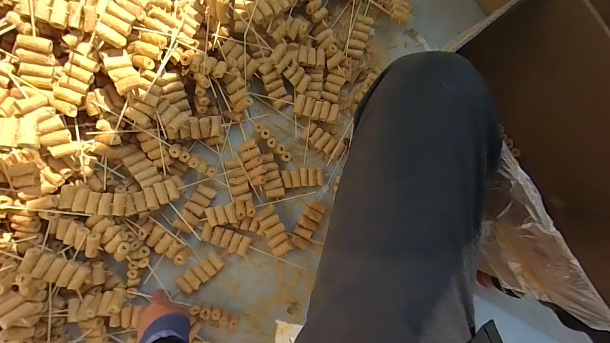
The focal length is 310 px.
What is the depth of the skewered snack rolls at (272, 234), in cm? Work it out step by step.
Edges: (261, 210), (284, 254)
Physical size ~ 9.9 cm
Size in the image = sqrt((284 - 261)**2 + (254 - 210)**2) = 50 px
Depth = focal length * physical size / size in the image = 310 * 9.9 / 50 = 61.4 cm
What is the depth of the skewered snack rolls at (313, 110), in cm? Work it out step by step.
Edges: (294, 104), (338, 114)
Physical size ~ 9.2 cm
Size in the image = sqrt((338 - 294)**2 + (114 - 104)**2) = 45 px
Depth = focal length * physical size / size in the image = 310 * 9.2 / 45 = 63.4 cm
